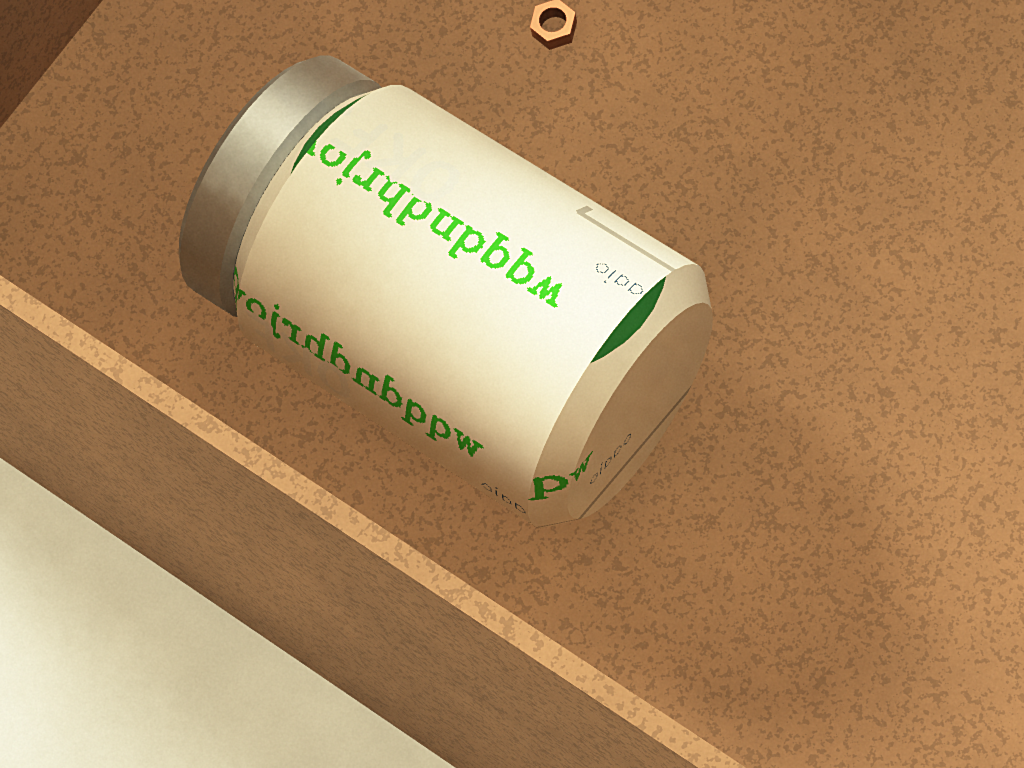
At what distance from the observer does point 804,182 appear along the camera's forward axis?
0.78 metres

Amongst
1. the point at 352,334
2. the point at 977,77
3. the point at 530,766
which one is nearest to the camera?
the point at 530,766

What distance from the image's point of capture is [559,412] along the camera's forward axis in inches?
27.52

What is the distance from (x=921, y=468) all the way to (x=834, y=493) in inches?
0.79

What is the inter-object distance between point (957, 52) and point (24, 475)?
0.23 m

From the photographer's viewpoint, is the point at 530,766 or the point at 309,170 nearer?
the point at 530,766

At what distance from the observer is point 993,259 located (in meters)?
0.77

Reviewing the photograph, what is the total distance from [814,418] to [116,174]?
0.17 meters

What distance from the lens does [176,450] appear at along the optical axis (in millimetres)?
619

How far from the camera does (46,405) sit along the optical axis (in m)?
0.67

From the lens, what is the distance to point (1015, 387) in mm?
755

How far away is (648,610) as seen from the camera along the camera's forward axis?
0.75 metres

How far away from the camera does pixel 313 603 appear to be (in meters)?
0.67

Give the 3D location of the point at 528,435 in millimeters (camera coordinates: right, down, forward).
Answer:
(3, 11, 703)

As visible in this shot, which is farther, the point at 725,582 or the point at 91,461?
the point at 725,582

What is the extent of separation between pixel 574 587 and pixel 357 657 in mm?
72

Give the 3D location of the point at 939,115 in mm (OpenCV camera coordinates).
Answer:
(98, -62, 780)

